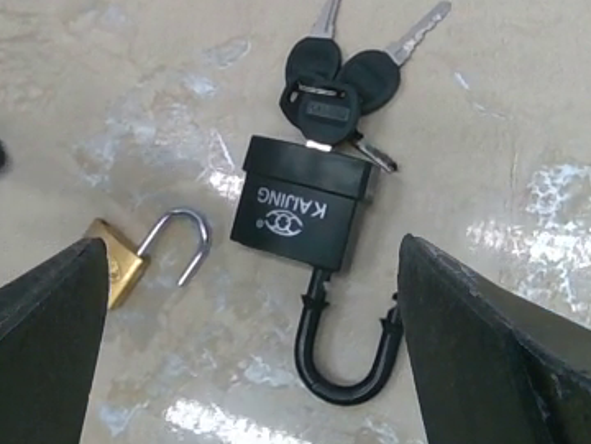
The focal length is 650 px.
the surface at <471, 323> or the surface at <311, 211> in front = The surface at <471, 323>.
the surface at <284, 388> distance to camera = 288 millimeters.
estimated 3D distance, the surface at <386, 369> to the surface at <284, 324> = 50 millimeters.
